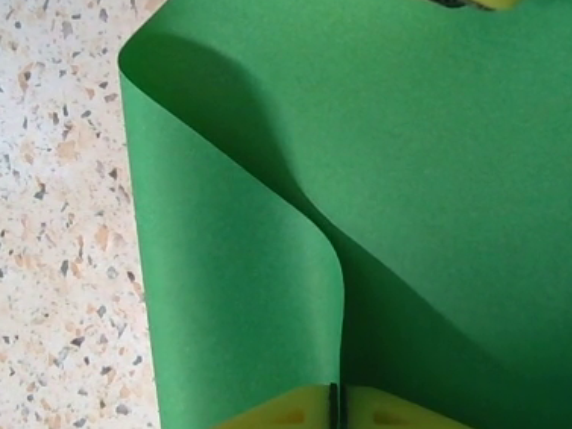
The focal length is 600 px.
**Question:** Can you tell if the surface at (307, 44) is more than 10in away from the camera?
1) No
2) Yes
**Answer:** 1

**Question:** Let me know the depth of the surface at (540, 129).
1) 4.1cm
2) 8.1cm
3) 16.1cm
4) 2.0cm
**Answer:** 2

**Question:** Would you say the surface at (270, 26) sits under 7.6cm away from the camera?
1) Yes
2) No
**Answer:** 2

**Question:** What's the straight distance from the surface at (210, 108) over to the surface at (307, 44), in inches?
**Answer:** 0.8in.

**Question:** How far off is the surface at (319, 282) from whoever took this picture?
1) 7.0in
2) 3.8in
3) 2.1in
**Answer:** 2

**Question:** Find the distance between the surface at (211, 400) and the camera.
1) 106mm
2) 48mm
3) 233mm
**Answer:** 1

